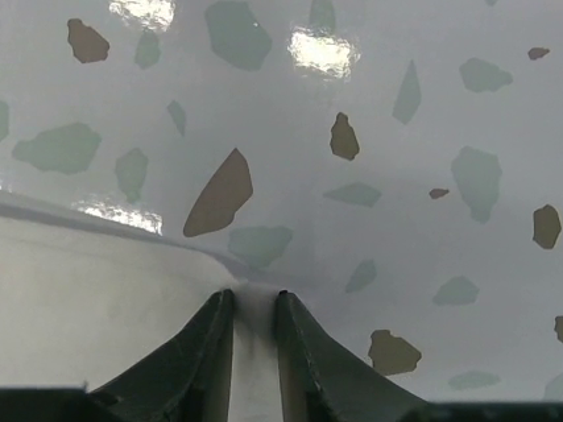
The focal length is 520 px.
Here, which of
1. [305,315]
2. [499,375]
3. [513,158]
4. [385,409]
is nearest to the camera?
[385,409]

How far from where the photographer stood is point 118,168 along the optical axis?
0.443 ft

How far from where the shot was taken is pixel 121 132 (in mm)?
132

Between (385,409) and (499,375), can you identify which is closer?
(385,409)

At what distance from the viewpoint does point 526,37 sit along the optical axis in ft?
0.44

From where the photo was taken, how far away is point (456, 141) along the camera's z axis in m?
0.14

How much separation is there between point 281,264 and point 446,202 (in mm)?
49

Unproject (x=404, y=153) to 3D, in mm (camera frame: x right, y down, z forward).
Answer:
(33, -15, 141)

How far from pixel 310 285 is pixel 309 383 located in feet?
0.22

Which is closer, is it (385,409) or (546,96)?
(385,409)

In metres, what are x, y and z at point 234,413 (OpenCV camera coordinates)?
(-0.015, 0.066, 0.165)

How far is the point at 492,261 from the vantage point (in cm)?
15.4

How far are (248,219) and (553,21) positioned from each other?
9.1 cm

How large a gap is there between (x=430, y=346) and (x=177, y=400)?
0.364ft

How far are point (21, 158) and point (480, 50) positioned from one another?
0.12 meters

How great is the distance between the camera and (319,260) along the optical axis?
14.9 cm

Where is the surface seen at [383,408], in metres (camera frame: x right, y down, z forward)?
(0.014, 0.028, 0.072)

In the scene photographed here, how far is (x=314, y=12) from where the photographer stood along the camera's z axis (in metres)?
0.13

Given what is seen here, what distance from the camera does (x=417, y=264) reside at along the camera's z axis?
0.500 feet

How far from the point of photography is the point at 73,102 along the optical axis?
12.9 centimetres

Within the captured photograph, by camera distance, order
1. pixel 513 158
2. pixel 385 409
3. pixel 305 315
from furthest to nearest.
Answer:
pixel 513 158 > pixel 305 315 > pixel 385 409

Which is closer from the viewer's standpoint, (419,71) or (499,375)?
(419,71)

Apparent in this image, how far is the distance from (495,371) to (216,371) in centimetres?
11.7
